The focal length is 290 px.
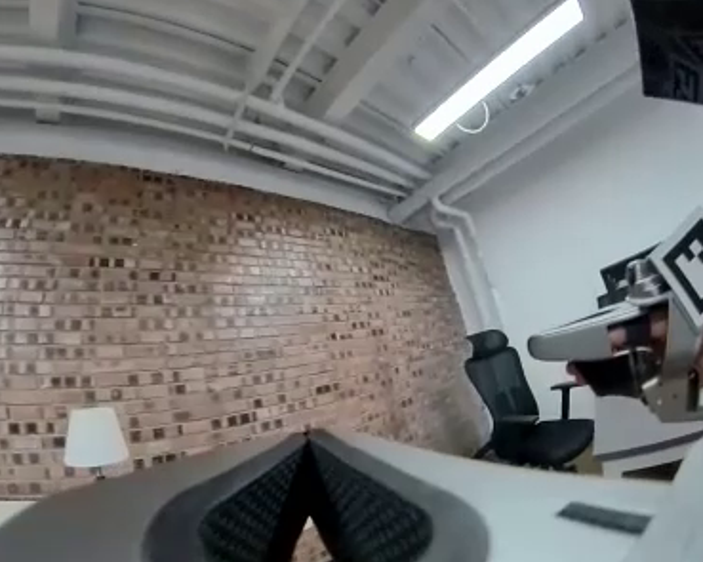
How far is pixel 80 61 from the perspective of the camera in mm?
689

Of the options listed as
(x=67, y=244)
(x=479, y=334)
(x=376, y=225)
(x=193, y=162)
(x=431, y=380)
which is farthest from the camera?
(x=376, y=225)

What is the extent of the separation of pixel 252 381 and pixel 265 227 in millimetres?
903

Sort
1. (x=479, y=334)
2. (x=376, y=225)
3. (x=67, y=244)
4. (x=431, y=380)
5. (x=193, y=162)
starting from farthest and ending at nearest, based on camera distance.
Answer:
1. (x=376, y=225)
2. (x=431, y=380)
3. (x=479, y=334)
4. (x=193, y=162)
5. (x=67, y=244)

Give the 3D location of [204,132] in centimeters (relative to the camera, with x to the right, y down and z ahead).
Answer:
(-75.9, -81.6, 130.7)

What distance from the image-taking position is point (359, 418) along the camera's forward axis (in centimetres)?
160.2

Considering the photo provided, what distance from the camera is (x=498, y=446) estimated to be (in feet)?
4.843

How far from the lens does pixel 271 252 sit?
1.610 meters

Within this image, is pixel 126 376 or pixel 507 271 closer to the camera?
pixel 126 376

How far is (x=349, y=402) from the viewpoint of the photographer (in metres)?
1.598

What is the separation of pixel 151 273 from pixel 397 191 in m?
1.993

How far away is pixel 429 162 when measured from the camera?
280.7 cm

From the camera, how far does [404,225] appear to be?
9.132 ft

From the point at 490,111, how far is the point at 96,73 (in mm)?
2883

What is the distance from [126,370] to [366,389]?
1.327 metres

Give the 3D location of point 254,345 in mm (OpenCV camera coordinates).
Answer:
(-473, 324, 1334)

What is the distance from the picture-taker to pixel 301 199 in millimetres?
1955

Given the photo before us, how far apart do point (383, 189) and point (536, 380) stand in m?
2.113

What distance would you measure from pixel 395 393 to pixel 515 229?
1.836m

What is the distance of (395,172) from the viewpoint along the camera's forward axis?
236.9 centimetres

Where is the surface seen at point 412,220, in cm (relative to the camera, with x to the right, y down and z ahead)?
(60.7, -59.8, 282.7)

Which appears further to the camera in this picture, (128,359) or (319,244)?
(319,244)

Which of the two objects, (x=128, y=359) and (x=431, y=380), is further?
(x=431, y=380)
